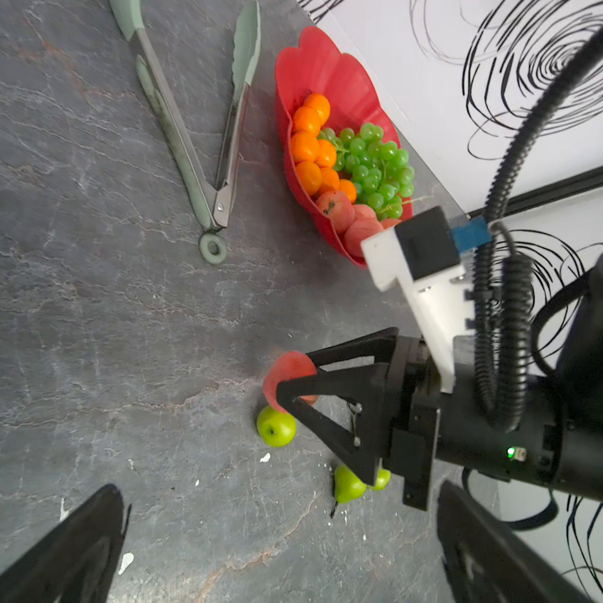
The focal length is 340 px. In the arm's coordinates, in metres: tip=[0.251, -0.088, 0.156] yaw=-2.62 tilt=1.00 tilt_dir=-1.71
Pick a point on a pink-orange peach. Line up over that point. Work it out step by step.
Pink-orange peach: pixel (285, 364)
Spot straight below the gripper: (98, 450)
Gap right in the image ~ 0.106 m
Gap up in the image ~ 0.050 m
Image right, in the arm's axes = (cos(yaw), sin(yaw)) = (cos(-2.62), sin(-2.62)) = (-0.867, -0.498)
Image up, in the arm's axes = (-sin(yaw), cos(yaw)) = (0.498, -0.867)
Move = gap right * image right + gap up * image up = 0.106 * (-0.867, -0.498) + 0.050 * (0.498, -0.867) = (-0.067, -0.096) m
Target = tip + move = (0.251, -0.088) + (-0.067, -0.096) = (0.184, -0.184) m
Distance to move = sqrt((-0.067)**2 + (-0.096)**2) = 0.117 m
Lined up to begin with (within 0.02 m)? 0.117 >= 0.02, so no
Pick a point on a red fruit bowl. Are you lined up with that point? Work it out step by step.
Red fruit bowl: pixel (324, 62)
Spot straight below the gripper: (98, 450)
Gap right in the image ~ 0.176 m
Gap up in the image ~ 0.372 m
Image right, in the arm's axes = (cos(yaw), sin(yaw)) = (cos(-2.62), sin(-2.62)) = (-0.867, -0.498)
Image up, in the arm's axes = (-sin(yaw), cos(yaw)) = (0.498, -0.867)
Move = gap right * image right + gap up * image up = 0.176 * (-0.867, -0.498) + 0.372 * (0.498, -0.867) = (0.033, -0.410) m
Target = tip + move = (0.251, -0.088) + (0.033, -0.410) = (0.284, -0.498) m
Distance to move = sqrt(0.033**2 + (-0.410)**2) = 0.411 m
Lined up (within 0.02 m)? 0.411 >= 0.02, so no
